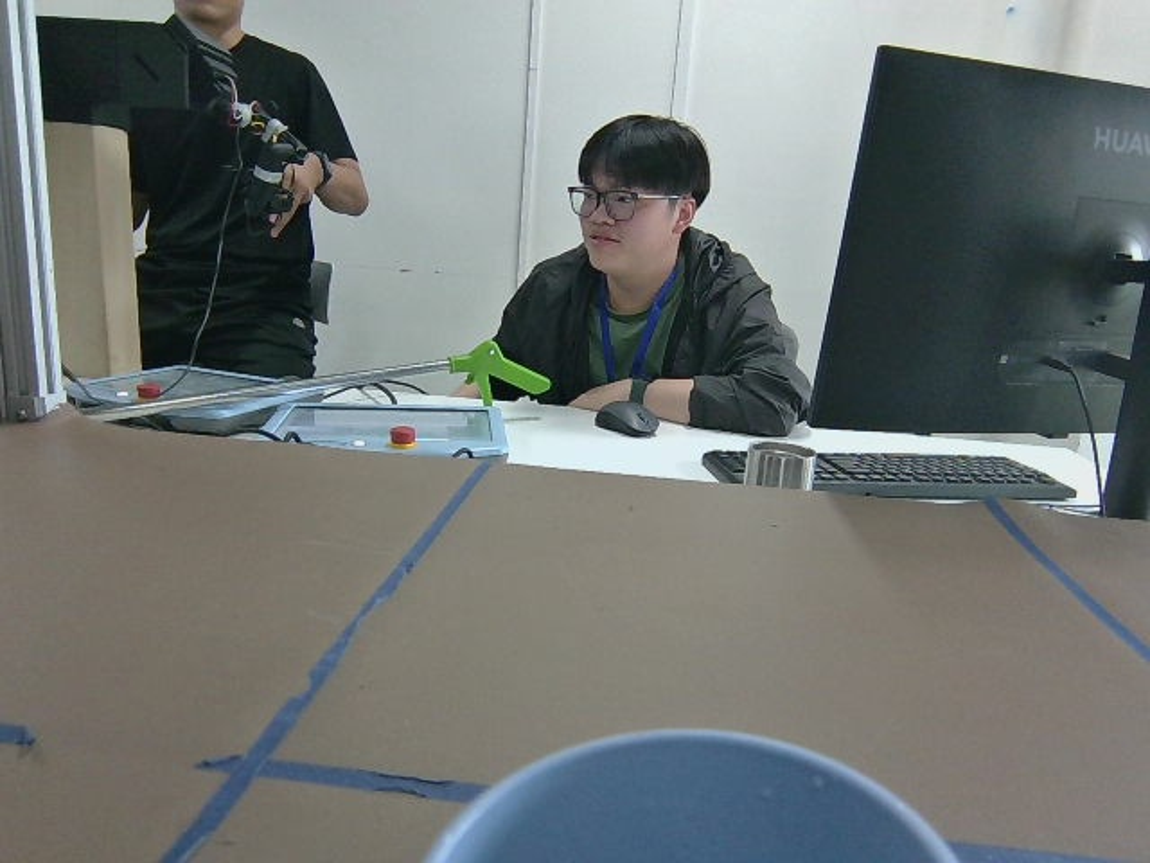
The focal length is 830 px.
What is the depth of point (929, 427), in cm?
75.8
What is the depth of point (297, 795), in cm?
28.7
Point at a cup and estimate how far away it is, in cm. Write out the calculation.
Pixel: (777, 466)
Endpoints: (746, 461), (813, 468)
Size in pixels = √((813 - 746)² + (468 - 461)²) = 67 px
Actual size ≈ 5.6 cm
Distance from the camera = focal length × actual size / size in pixels = 830 × 5.6 / 67 = 69.4 cm
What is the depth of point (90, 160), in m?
1.28
